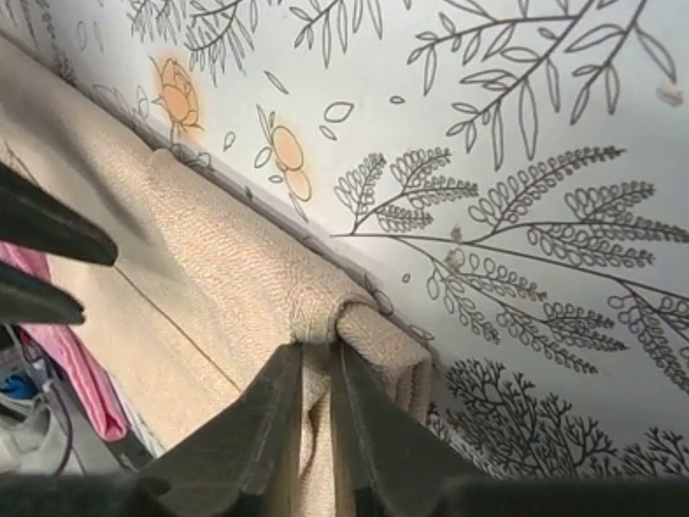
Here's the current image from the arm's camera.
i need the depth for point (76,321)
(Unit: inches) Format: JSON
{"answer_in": 7.3}

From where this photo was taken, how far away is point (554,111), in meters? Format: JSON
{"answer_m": 0.087}

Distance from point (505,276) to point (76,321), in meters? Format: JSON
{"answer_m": 0.127}

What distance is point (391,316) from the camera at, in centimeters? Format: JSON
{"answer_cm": 13.9}

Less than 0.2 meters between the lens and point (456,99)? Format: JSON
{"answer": true}

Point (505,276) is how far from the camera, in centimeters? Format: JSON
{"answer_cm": 10.8}

